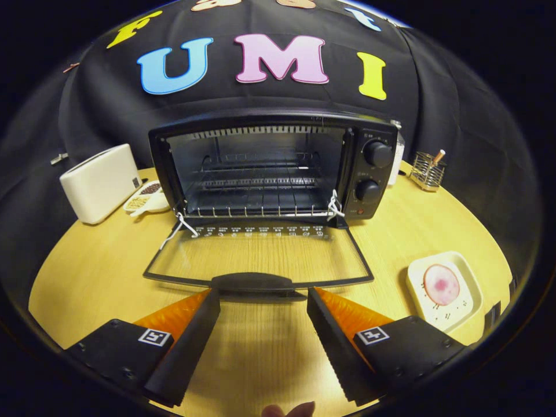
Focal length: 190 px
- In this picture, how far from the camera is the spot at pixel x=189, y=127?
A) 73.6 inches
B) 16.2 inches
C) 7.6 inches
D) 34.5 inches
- C
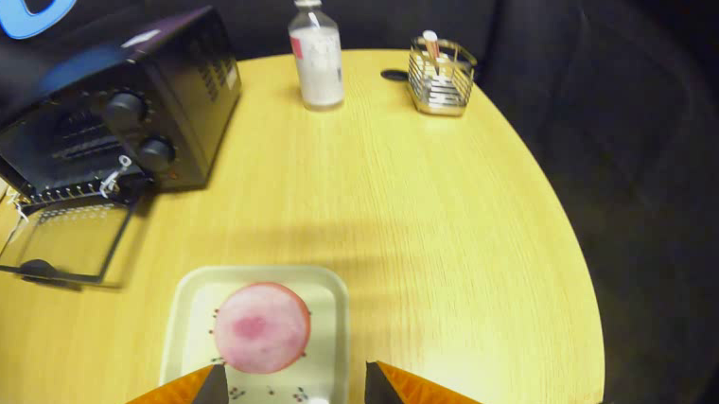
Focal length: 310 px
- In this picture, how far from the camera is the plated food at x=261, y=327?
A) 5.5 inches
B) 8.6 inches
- B
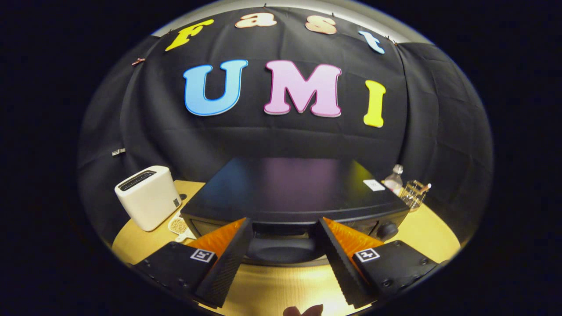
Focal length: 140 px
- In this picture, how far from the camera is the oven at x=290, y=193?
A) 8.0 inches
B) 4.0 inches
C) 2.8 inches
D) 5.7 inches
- A
